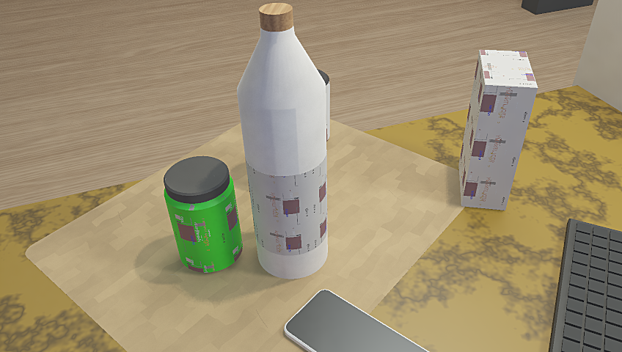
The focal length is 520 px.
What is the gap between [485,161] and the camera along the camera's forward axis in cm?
66.4

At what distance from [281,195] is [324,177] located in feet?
0.176

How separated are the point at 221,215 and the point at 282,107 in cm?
16.8

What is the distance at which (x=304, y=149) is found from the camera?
0.513m

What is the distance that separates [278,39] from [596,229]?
0.467 meters

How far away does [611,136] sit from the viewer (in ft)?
2.762

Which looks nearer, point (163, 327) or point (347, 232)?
point (163, 327)

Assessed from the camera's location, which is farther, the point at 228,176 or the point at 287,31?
the point at 228,176

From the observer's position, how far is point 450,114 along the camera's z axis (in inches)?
35.76

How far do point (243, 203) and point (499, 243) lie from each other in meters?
0.347

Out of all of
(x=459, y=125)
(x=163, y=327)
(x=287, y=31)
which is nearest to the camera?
(x=287, y=31)

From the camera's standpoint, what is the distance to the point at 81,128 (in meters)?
2.103

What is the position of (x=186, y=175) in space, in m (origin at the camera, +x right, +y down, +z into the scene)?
(-0.139, 0.000, 0.581)

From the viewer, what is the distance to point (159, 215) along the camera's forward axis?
71.9 cm

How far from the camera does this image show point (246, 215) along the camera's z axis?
0.712m

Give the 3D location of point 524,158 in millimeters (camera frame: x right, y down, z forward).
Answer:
(328, -27, 799)

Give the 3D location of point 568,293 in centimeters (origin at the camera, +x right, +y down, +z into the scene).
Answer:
(28.4, 13.0, 57.4)

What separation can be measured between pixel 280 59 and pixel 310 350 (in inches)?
11.54

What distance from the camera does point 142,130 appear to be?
2080mm

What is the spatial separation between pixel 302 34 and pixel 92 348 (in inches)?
96.48

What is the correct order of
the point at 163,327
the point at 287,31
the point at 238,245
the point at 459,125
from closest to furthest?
the point at 287,31 < the point at 163,327 < the point at 238,245 < the point at 459,125

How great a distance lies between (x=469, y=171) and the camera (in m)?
0.678
